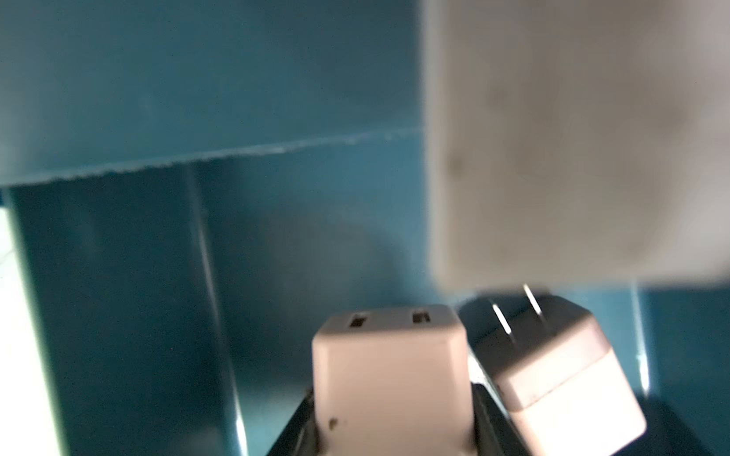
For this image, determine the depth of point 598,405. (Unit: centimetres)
11.1cm.
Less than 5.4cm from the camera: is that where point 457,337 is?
No.
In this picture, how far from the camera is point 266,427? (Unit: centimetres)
7.6cm.
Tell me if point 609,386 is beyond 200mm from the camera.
No.
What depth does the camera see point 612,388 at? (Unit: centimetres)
11.1cm.
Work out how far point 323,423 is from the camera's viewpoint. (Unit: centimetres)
8.2cm.
